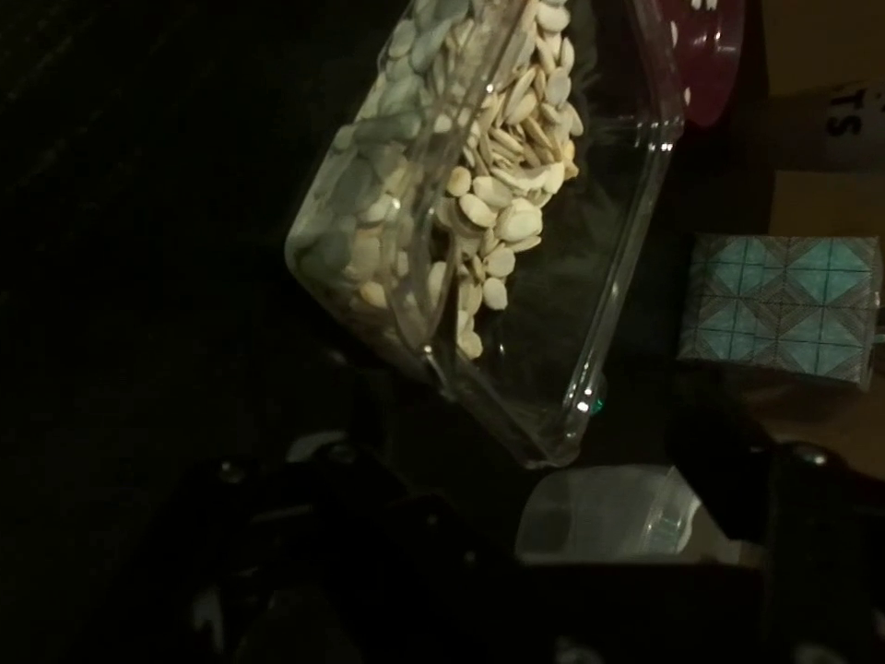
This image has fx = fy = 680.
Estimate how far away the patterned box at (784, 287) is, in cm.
52.4
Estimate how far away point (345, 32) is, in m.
0.232
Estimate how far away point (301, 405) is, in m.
0.235
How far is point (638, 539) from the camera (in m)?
0.306
